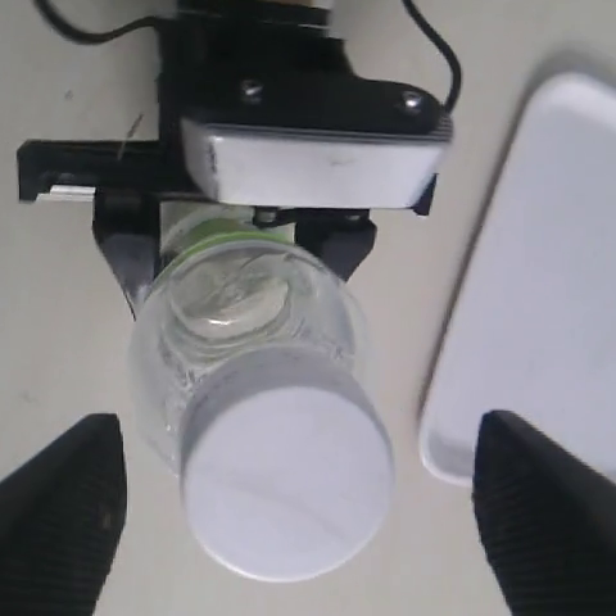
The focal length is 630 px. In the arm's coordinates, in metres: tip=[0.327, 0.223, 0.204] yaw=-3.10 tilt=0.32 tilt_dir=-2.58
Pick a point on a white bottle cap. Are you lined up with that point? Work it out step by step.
White bottle cap: at (288, 471)
Going straight down, the gripper lands at: (302, 456)
Gap right in the picture ≈ -0.003 m
Gap up in the picture ≈ -0.003 m
Picture right, in the arm's axes = (cos(yaw), sin(yaw)) = (cos(-3.10), sin(-3.10)) = (-0.999, -0.042)
Picture up, in the arm's axes = (-sin(yaw), cos(yaw)) = (0.042, -0.999)
Move = gap right × picture right + gap up × picture up = -0.003 × (-0.999, -0.042) + (-0.003) × (0.042, -0.999) = (0.003, 0.003) m
Goal = tip + move = (0.327, 0.223) + (0.003, 0.003) = (0.330, 0.226) m
Distance to move = √(0.003² + 0.003²) = 0.004 m
Lined up (within 0.02 m)? 0.004 < 0.02, so yes
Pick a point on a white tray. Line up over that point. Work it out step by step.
White tray: at (575, 327)
Going straight down, the gripper lands at: (302, 456)
Gap right in the picture ≈ 0.273 m
Gap up in the picture ≈ -0.055 m (measured parallel to the ground, though from here the point appears above the landing spot)
Picture right, in the arm's axes = (cos(yaw), sin(yaw)) = (cos(-3.10), sin(-3.10)) = (-0.999, -0.042)
Picture up, in the arm's axes = (-sin(yaw), cos(yaw)) = (0.042, -0.999)
Move = gap right × picture right + gap up × picture up = 0.273 × (-0.999, -0.042) + (-0.055) × (0.042, -0.999) = (-0.275, 0.043) m
Goal = tip + move = (0.327, 0.223) + (-0.275, 0.043) = (0.052, 0.266) m
Distance to move = √((-0.275)² + 0.043²) = 0.278 m
Lined up before moving (within 0.02 m)? 0.278 ≥ 0.02, so no
